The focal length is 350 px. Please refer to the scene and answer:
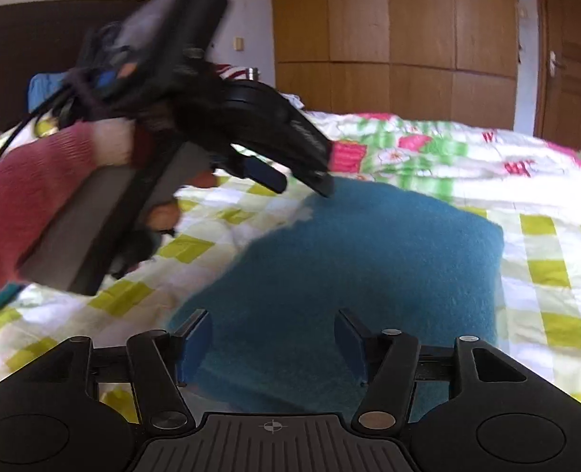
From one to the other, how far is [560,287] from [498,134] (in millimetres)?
885

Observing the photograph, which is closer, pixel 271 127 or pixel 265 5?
pixel 271 127

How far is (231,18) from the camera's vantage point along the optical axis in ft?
6.00

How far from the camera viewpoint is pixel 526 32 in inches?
73.09

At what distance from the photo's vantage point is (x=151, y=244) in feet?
0.60

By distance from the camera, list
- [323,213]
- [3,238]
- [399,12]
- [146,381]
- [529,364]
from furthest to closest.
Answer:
[399,12]
[323,213]
[529,364]
[3,238]
[146,381]

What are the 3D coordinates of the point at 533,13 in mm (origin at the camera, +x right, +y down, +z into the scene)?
(1814, -1619, 1757)

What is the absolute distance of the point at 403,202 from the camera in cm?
34.8

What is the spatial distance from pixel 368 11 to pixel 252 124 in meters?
2.25

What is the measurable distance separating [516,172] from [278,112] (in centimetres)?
55.4

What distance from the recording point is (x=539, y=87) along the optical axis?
2.00 m

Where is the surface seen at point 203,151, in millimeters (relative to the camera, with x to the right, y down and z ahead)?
(-53, -53, 211)

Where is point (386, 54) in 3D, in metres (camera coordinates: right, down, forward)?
(0.620, -1.147, 1.982)

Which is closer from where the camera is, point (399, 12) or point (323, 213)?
point (323, 213)

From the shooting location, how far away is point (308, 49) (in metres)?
2.20

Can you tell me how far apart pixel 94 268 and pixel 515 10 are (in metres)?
2.40

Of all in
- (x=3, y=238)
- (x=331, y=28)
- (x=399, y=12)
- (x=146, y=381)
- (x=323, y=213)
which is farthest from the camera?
(x=331, y=28)

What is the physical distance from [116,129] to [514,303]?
37.0 cm

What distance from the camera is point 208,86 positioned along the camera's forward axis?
0.17 m

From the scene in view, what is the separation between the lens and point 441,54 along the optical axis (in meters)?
1.83

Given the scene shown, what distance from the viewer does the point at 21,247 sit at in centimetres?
13.3

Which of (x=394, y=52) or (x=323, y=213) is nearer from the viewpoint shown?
(x=323, y=213)

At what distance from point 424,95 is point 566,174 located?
1724 millimetres
